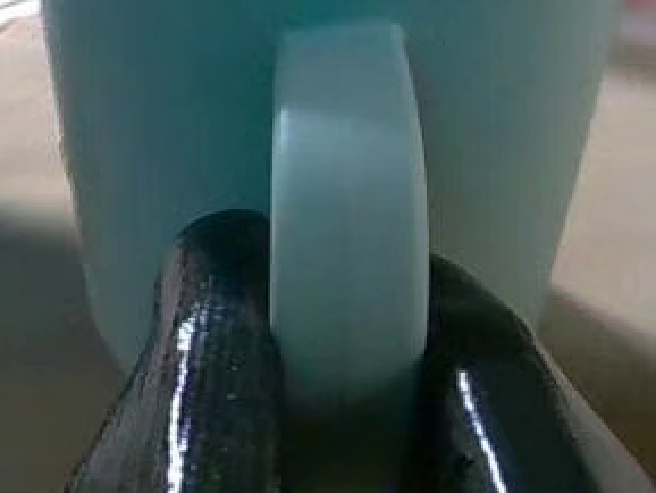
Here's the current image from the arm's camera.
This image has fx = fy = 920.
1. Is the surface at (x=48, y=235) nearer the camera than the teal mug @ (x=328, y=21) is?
no
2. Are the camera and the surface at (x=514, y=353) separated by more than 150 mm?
no
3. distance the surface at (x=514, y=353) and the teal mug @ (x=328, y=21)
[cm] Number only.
3.6
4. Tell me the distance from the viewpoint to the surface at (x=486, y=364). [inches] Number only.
2.7
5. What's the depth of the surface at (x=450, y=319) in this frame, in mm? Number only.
72
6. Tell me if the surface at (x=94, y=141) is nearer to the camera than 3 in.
no
